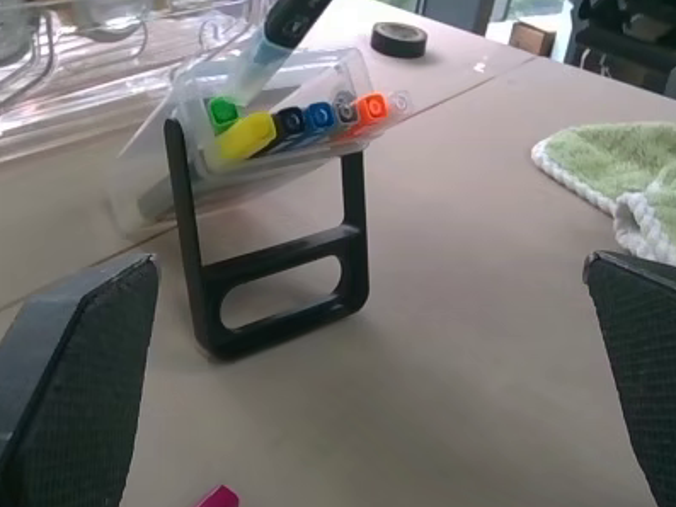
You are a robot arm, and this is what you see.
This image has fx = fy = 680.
The spot at pixel (89, 490) sits 7 cm from the camera.
The spot at pixel (642, 296) sits 9 cm from the camera.
The spot at pixel (581, 210) sits 41 cm from the camera.
The spot at pixel (135, 422) sits 9 cm from the camera.
The spot at pixel (363, 240) sits 29 cm from the camera.
The spot at pixel (472, 412) sits 26 cm from the camera.
The 3D distance between the spot at pixel (581, 210) and the spot at pixel (642, 296) comes to 34 cm.
In the real scene, the spot at pixel (361, 196) and the spot at pixel (89, 490) are separated by 22 cm, point to point.
